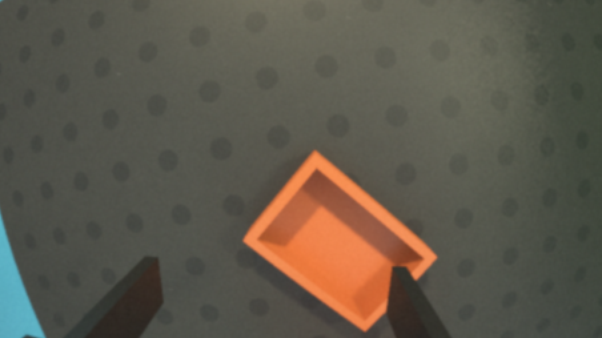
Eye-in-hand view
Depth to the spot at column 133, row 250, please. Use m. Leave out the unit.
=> 0.290
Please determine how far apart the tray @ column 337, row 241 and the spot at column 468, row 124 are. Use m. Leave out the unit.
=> 0.142
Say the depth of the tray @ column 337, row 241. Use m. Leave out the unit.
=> 0.281
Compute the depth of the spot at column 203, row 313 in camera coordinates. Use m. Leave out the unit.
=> 0.296
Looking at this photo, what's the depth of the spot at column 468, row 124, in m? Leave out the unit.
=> 0.269
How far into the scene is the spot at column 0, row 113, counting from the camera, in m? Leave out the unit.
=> 0.278
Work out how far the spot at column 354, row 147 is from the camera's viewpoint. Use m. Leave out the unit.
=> 0.274
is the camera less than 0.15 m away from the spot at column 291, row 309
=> nope
